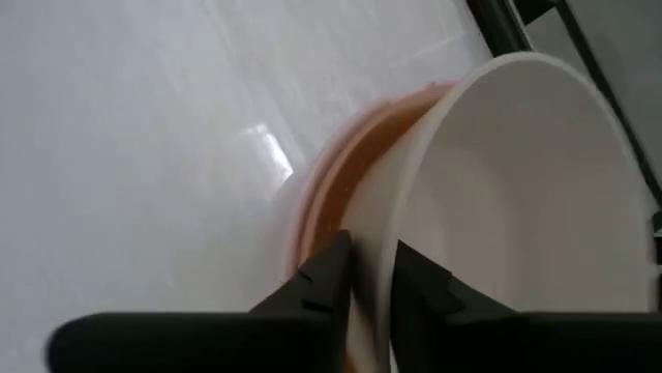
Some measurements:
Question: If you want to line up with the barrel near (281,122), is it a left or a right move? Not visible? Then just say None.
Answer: None

